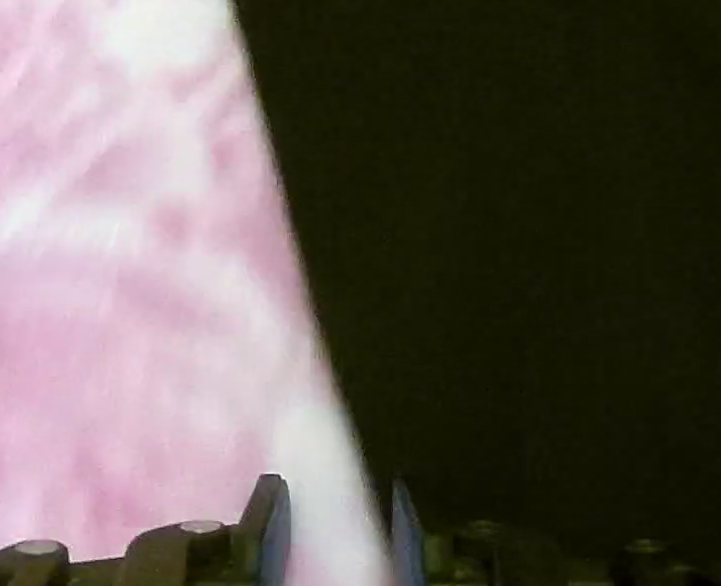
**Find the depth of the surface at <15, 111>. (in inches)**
8 inches

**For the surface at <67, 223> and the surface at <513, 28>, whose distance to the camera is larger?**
The surface at <513, 28>

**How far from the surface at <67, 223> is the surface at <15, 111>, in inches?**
2 inches

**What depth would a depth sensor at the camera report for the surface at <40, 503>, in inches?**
6 inches

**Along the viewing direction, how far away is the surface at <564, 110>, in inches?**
9 inches

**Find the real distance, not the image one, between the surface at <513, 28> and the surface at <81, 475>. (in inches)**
7 inches

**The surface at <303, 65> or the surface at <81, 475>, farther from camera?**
The surface at <303, 65>

